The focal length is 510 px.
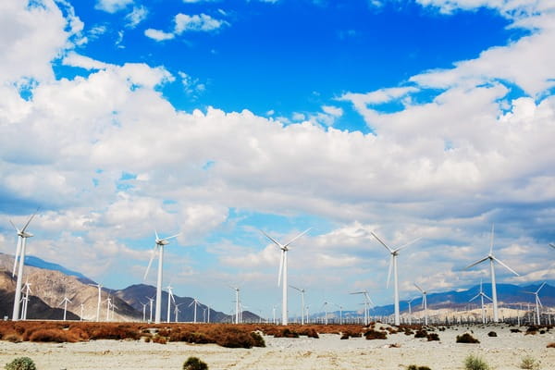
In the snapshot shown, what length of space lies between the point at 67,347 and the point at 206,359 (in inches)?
451

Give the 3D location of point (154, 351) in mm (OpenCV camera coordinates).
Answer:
(-8310, 11258, 34750)

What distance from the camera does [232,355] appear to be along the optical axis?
33.0 metres

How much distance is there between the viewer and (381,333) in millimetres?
60031

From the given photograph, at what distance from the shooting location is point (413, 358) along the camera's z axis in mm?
32031

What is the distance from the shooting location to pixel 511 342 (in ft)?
165

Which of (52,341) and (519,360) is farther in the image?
(52,341)

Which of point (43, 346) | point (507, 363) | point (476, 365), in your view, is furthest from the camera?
point (43, 346)

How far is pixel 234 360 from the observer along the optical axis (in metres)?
29.9

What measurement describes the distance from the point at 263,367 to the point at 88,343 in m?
19.4

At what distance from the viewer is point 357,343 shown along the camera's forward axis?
49.6 metres

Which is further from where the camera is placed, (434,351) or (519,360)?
(434,351)

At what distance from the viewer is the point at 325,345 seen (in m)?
46.1

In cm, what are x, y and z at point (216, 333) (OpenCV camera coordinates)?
(-505, 1238, 4275)

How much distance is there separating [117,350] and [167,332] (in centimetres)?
1671

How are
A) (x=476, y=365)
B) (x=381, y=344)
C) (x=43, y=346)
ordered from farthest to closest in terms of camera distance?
(x=381, y=344), (x=43, y=346), (x=476, y=365)

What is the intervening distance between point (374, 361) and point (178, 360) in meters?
11.4

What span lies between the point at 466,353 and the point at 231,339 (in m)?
17.1

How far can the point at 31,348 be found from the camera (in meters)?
33.8

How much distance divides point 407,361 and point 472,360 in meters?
7.41

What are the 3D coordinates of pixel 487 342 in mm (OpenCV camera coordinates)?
(20568, 15483, 50312)

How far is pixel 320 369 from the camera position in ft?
82.4

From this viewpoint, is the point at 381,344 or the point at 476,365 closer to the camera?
the point at 476,365
